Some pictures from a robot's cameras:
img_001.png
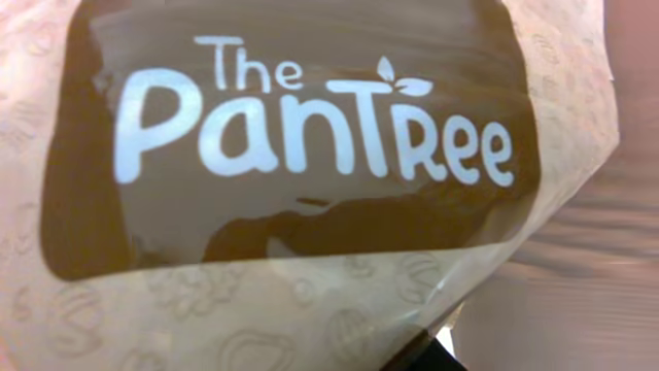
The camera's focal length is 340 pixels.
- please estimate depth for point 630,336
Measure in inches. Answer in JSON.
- {"estimate_in": 7.1}
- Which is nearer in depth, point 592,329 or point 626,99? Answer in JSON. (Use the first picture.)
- {"estimate": "point 626,99"}
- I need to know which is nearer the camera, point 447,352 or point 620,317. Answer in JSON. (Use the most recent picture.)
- {"estimate": "point 447,352"}
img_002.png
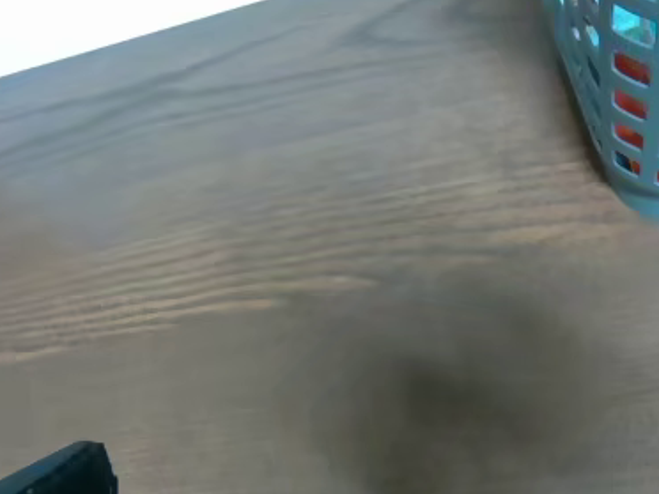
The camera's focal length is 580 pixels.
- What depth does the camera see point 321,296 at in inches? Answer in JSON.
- {"estimate_in": 14.5}
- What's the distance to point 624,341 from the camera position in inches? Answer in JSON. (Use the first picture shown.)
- {"estimate_in": 7.1}
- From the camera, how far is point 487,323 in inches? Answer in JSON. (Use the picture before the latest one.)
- {"estimate_in": 7.1}
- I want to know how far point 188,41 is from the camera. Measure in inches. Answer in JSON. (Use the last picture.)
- {"estimate_in": 23.1}
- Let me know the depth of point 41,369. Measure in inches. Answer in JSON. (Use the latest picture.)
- {"estimate_in": 16.0}
